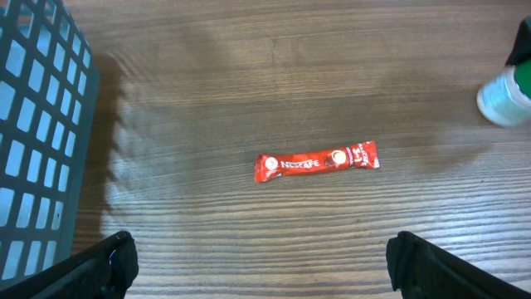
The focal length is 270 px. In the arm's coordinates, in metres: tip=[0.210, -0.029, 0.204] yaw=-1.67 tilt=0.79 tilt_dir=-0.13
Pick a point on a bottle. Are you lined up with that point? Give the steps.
Bottle: pixel (503, 95)
Going straight down, the gripper lands at: (258, 244)
Error right in the picture ≈ 0.297 m
Error up in the picture ≈ 0.175 m
Picture right, in the arm's axes = (cos(yaw), sin(yaw)) = (cos(-1.67), sin(-1.67)) = (-0.099, -0.995)
Picture up, in the arm's axes = (-sin(yaw), cos(yaw)) = (0.995, -0.099)
Move = error right × picture right + error up × picture up = 0.297 × (-0.099, -0.995) + 0.175 × (0.995, -0.099) = (0.145, -0.313) m
Goal = tip + move = (0.210, -0.029) + (0.145, -0.313) = (0.355, -0.342) m
Length of the move = √(0.145² + (-0.313)²) = 0.345 m
Lined up (within 0.02 m)? 0.345 ≥ 0.02, so no
